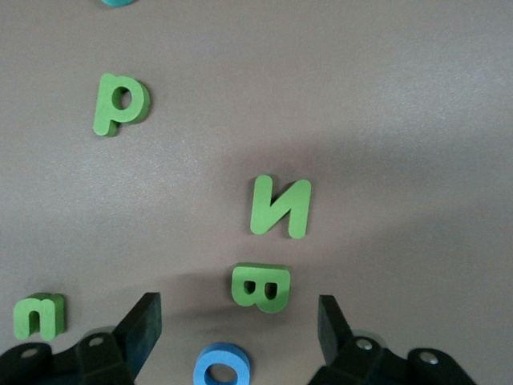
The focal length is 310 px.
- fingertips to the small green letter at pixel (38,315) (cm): 11.8
